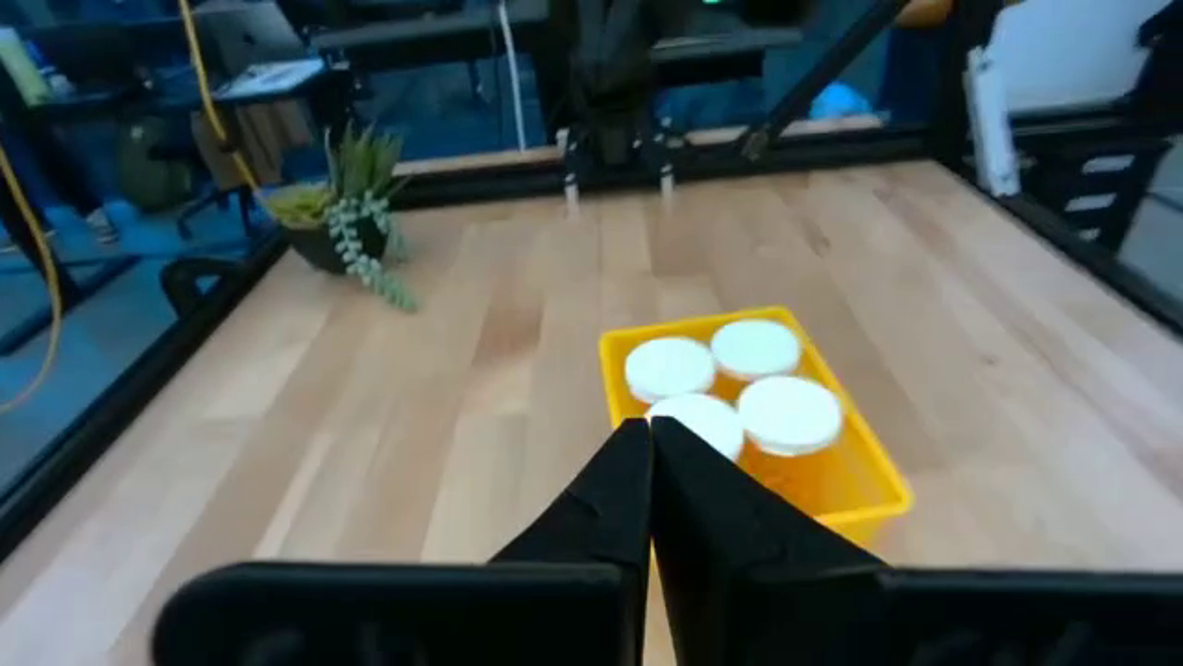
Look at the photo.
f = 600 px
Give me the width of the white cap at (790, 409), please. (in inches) About 1.8 inches, judging by the image.
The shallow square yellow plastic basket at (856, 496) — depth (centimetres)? Its depth is about 26.3 centimetres.
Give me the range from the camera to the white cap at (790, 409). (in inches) It's 11.0 inches away.
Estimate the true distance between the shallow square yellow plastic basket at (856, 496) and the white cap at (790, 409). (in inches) Around 1.8 inches, point to point.
